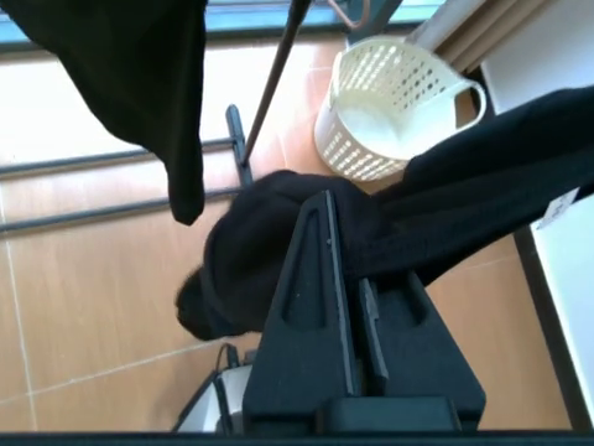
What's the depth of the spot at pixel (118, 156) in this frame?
1149 mm, roughly.

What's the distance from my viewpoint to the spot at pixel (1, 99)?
About 1106 mm from the camera.

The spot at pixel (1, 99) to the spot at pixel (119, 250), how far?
519 mm or so.

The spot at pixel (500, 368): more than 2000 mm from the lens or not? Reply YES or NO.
NO.

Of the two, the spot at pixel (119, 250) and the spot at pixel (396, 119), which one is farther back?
The spot at pixel (396, 119), by depth.

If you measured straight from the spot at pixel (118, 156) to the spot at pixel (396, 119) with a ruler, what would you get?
It comes to 854 mm.

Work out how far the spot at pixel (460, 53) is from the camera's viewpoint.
I'd say 1174 mm.

